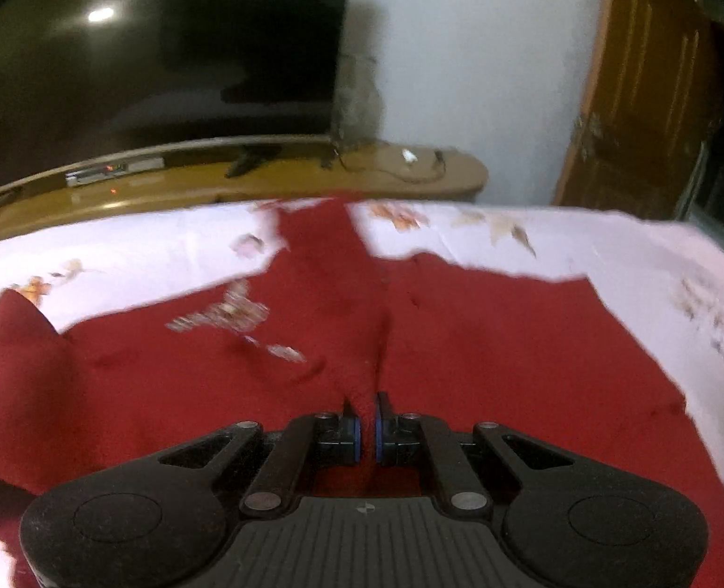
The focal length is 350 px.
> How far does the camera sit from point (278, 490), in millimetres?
~62 mm
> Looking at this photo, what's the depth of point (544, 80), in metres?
~0.950 m
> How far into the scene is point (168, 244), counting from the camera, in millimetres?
~266 mm
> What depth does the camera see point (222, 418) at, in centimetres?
~14.2 cm
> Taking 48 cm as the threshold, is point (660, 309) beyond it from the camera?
no
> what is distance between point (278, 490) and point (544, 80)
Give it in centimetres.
~136.6 cm
